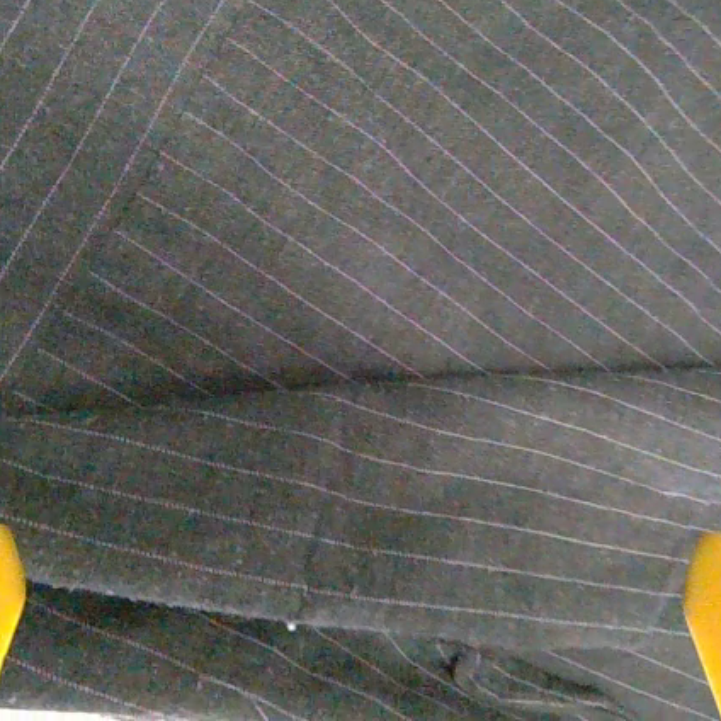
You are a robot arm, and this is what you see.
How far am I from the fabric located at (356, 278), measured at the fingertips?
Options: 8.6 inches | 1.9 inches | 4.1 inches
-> 4.1 inches
